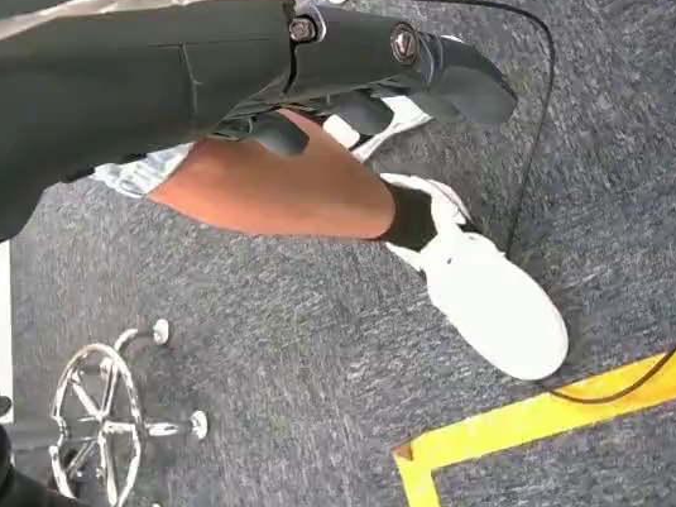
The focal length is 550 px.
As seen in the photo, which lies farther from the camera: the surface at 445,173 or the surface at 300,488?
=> the surface at 300,488
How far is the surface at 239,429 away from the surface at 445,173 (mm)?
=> 509 mm
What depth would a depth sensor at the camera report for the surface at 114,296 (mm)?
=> 1169 mm
